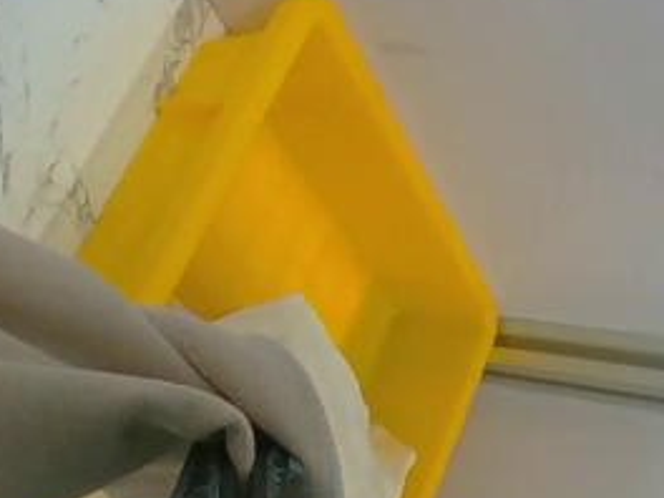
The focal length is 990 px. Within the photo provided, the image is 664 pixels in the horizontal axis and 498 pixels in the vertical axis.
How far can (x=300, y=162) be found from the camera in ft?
1.569

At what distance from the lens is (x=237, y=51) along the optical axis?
0.400m

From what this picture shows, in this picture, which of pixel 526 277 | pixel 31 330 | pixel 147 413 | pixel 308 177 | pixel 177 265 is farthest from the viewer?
pixel 526 277

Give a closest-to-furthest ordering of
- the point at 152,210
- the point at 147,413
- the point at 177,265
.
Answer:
the point at 147,413 → the point at 177,265 → the point at 152,210

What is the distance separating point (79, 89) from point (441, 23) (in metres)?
0.142

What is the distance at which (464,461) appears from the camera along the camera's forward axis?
1.787ft

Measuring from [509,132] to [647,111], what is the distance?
2.42 inches

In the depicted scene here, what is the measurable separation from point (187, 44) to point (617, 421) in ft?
0.961

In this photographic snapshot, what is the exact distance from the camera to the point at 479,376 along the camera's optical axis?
1.780 ft

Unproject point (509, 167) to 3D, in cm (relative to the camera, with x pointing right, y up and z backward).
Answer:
(7.8, 3.6, -45.1)

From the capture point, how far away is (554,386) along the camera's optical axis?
54.8 cm

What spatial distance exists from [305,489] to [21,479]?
5.0cm

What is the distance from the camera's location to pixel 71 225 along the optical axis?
0.376 m

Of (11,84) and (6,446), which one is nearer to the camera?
(6,446)

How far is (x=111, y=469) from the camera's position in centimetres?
13.9

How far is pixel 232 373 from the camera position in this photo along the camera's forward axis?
0.139 metres

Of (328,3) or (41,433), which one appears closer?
(41,433)

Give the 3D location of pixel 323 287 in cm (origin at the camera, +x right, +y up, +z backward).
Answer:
(-0.5, -2.1, -51.4)

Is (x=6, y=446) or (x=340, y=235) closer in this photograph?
(x=6, y=446)

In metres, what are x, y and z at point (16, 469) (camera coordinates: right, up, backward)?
(-0.048, -0.033, -0.143)

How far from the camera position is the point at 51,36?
14.28 inches

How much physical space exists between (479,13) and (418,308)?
0.219 metres

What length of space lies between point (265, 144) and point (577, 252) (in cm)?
15.9
